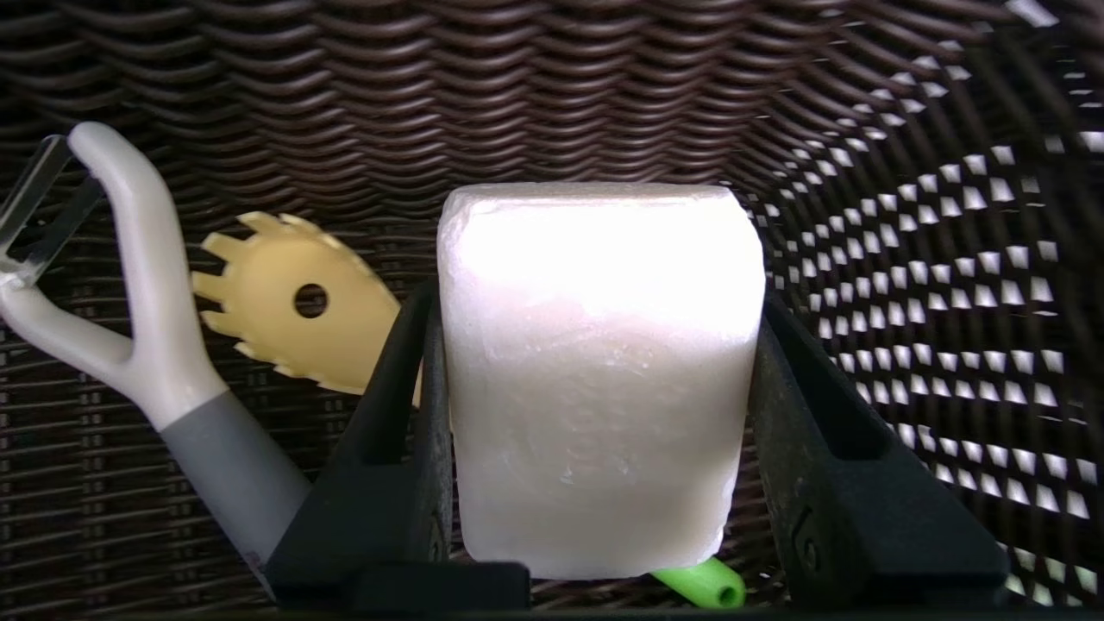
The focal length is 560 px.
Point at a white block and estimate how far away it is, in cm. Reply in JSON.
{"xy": [604, 272], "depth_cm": 10.5}
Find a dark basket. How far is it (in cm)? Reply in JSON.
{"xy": [891, 122], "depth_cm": 14.5}
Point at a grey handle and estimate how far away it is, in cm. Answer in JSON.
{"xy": [251, 486], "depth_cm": 12.3}
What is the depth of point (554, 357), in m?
0.110
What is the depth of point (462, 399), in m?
0.114
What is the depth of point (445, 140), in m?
0.141
